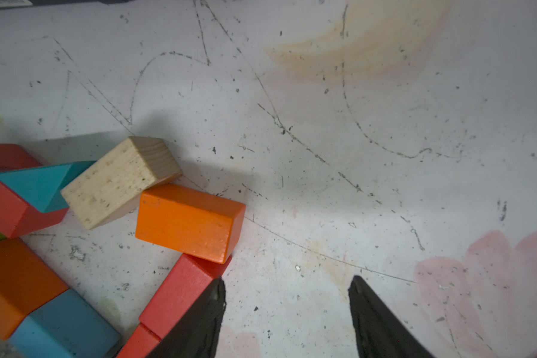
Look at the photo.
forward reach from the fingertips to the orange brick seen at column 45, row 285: 1.7 inches.
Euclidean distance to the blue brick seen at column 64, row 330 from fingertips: 7.2 inches.
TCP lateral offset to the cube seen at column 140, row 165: Left: 3.4 inches.
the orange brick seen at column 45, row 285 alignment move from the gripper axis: Left: 7.5 inches, down: 2.2 inches.
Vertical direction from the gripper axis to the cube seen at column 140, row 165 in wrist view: Up.
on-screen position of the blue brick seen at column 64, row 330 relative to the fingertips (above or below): Below.
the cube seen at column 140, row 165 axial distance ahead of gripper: 1.9 inches.
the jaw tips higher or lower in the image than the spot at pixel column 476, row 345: Higher.
